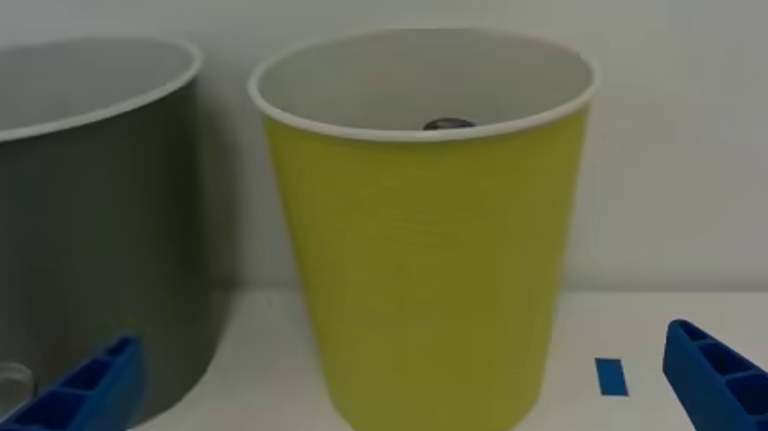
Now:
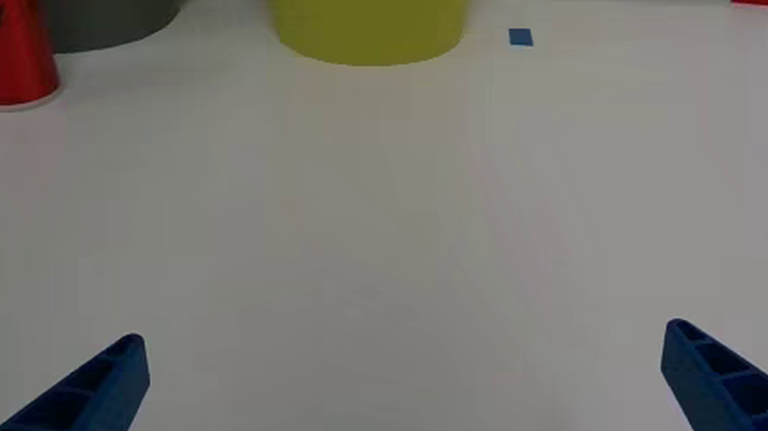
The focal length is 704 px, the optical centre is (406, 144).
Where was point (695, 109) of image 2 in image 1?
out of view
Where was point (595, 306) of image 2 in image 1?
out of view
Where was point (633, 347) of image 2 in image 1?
out of view
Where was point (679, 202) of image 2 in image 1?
out of view
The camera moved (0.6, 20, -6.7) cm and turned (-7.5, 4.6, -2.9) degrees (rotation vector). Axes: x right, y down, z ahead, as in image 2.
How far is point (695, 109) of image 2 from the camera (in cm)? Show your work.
Match in image 1: out of view, so can't triangulate
Depth by eye ~ 49.1 cm
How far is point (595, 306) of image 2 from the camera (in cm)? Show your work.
Match in image 1: out of view, so can't triangulate
Depth by eye ~ 32.0 cm
